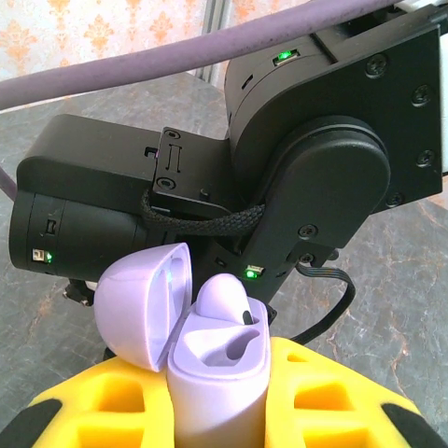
distance the seated lilac earbud near (222, 299) and the lid near (143, 293)
[inches] Answer in JSON.
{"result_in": 1.0}
Which is more close to camera, the lid or the seated lilac earbud? Answer in JSON.
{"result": "lid"}
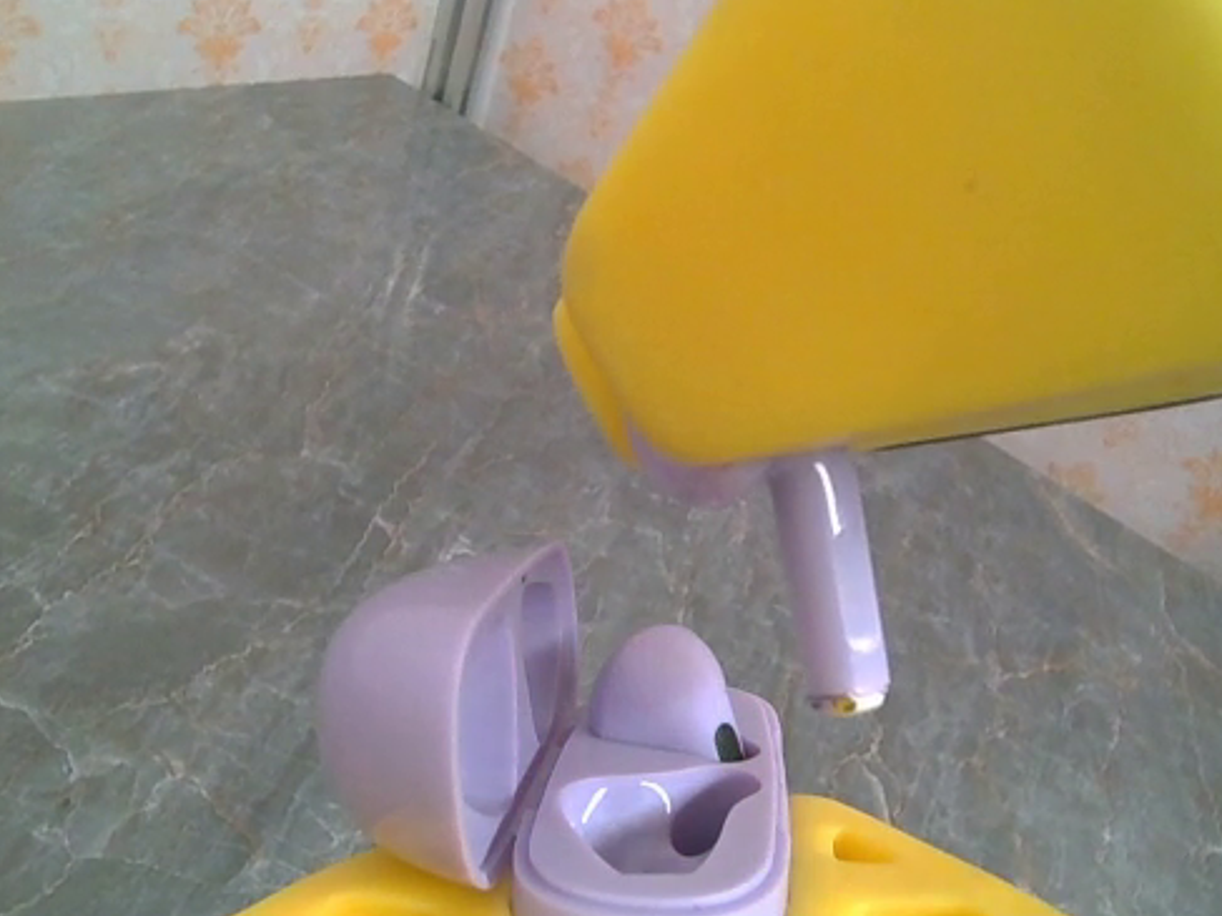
distance the seated lilac earbud near (661, 693) and the lid near (447, 673)
[inches] Answer in JSON.
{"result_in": 1.0}
Which is more close to camera, the seated lilac earbud or the lid? Answer in JSON.
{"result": "lid"}
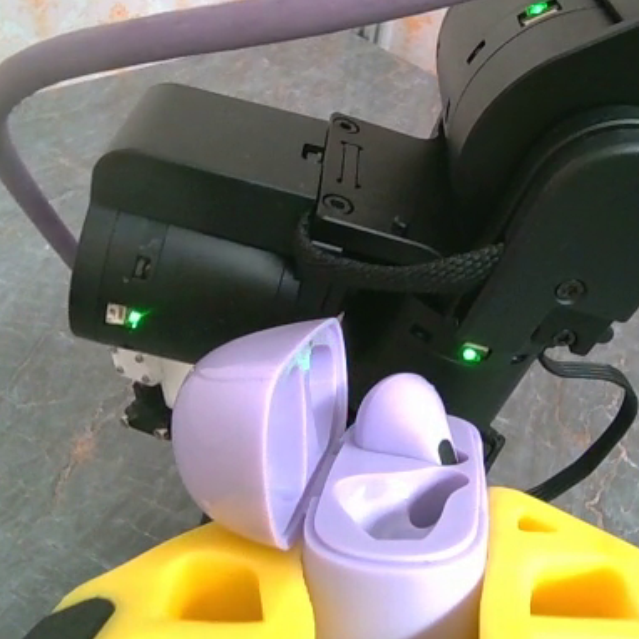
distance the seated lilac earbud near (402, 419) and the lid near (260, 408)
[inches] Answer in JSON.
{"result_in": 1.0}
Which is more close to camera, the lid or the seated lilac earbud? Answer in JSON.
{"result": "lid"}
